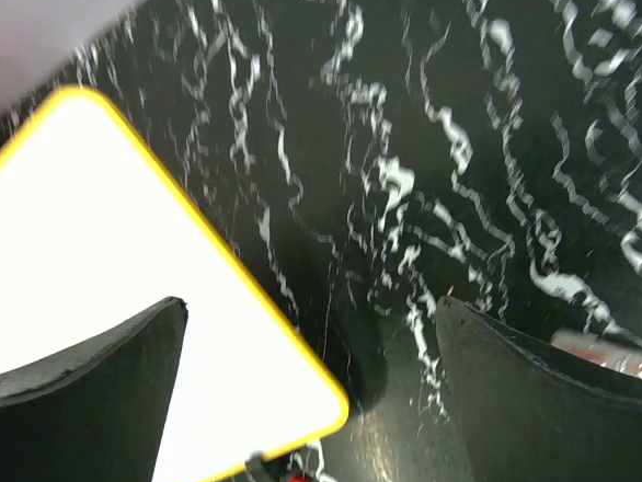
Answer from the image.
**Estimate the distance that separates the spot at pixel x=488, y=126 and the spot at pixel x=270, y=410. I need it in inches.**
10.3

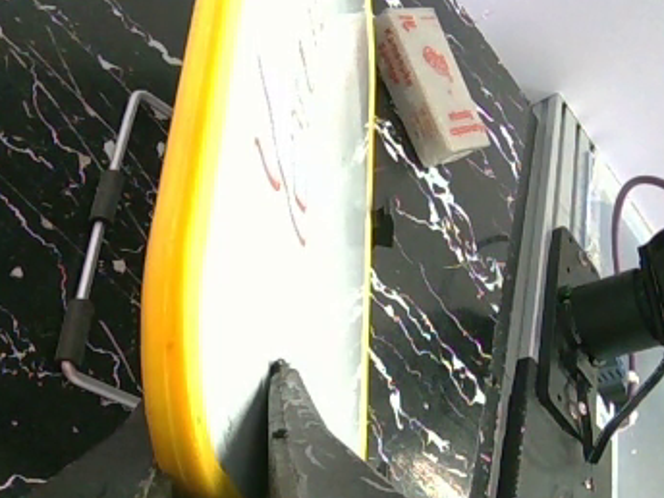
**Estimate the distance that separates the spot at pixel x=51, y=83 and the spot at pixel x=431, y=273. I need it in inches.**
11.1

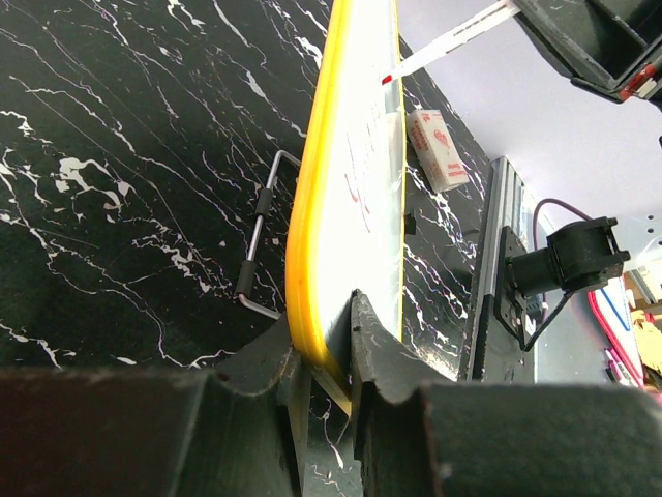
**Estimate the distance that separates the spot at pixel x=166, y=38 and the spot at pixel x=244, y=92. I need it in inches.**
2.9

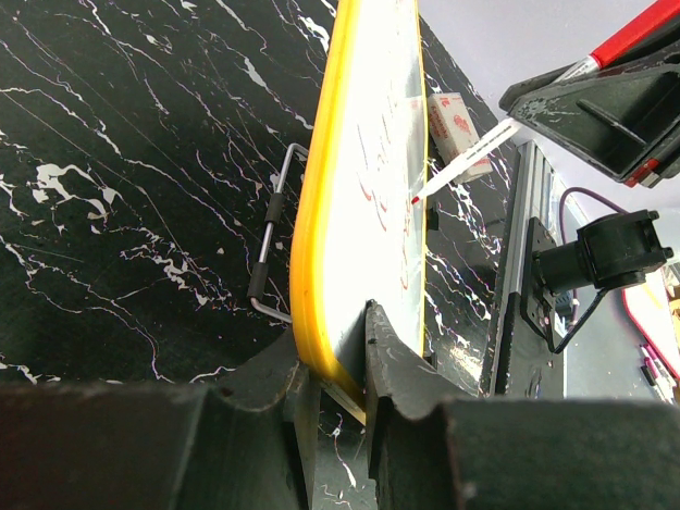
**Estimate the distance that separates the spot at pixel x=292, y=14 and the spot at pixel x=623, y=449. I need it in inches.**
18.6

